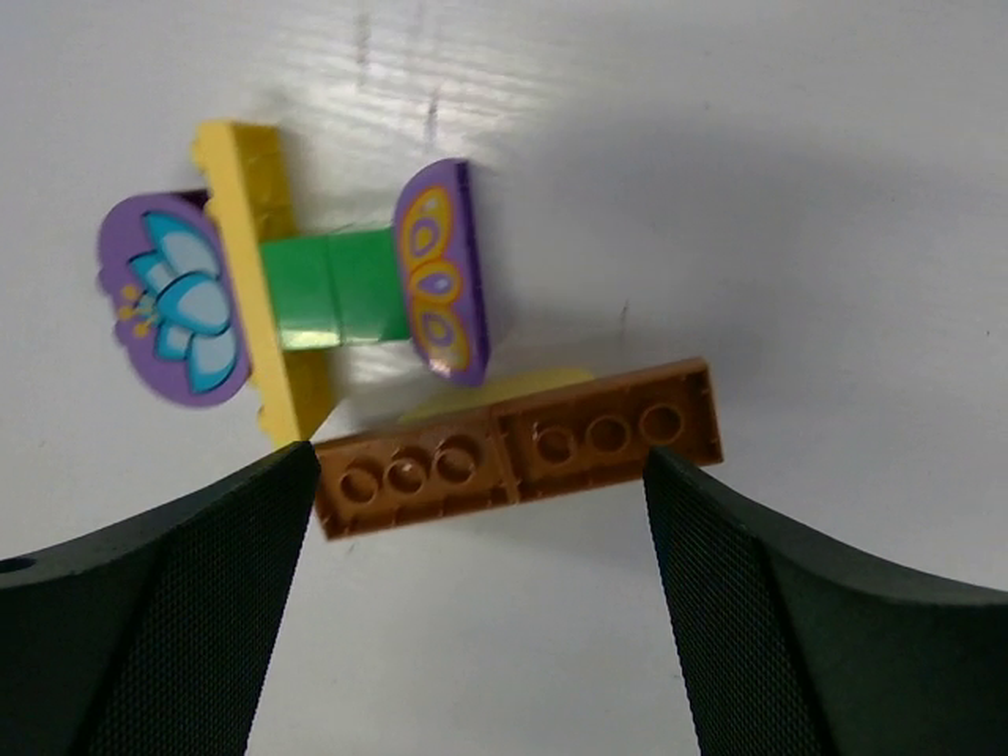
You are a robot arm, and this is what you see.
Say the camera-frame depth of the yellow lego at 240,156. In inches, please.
6.5 inches or so.
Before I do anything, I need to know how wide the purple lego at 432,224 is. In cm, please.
Close to 2.1 centimetres.
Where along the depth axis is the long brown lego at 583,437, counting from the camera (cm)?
Around 18.5 centimetres.
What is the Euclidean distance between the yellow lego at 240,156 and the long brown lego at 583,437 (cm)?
Somewhere around 12.4 centimetres.
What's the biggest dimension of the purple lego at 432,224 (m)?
It measures roughly 0.059 metres.
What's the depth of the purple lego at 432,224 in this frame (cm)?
Maybe 16.5 centimetres.
